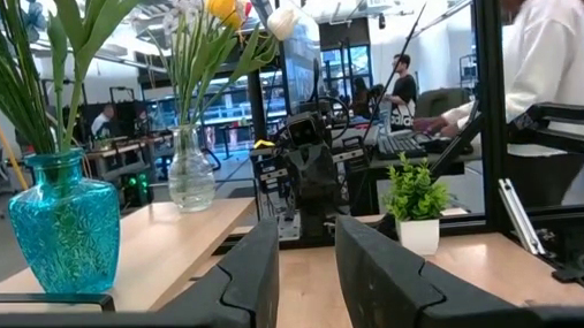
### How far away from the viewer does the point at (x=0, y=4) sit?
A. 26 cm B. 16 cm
A

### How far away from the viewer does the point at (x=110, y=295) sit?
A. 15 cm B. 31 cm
B

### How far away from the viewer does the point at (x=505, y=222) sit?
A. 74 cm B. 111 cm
A

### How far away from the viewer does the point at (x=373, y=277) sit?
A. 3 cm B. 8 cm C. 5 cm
B

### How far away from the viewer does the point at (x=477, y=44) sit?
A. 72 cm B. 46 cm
A

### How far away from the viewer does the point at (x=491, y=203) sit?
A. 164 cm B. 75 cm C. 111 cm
B

